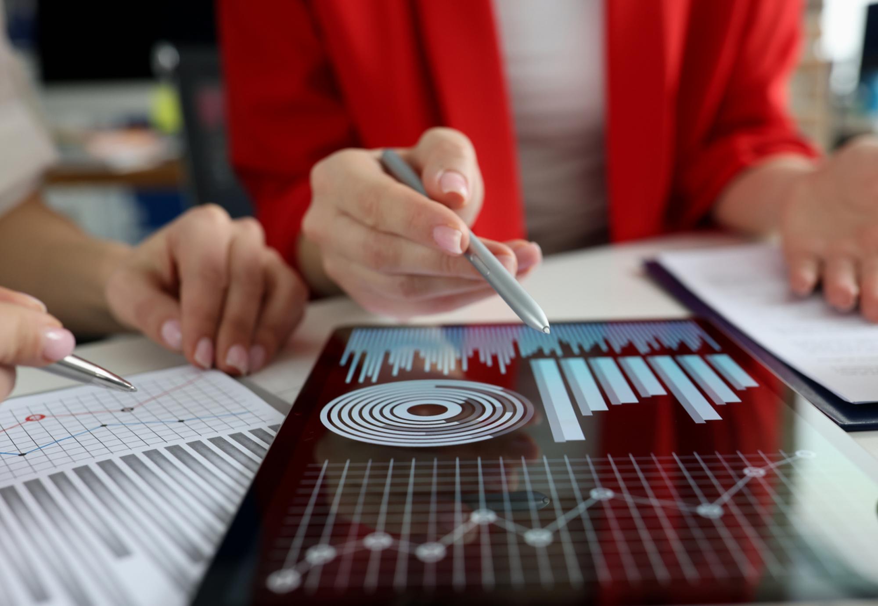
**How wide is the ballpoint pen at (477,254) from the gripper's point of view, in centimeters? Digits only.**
0.9

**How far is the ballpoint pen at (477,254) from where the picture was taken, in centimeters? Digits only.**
43.6

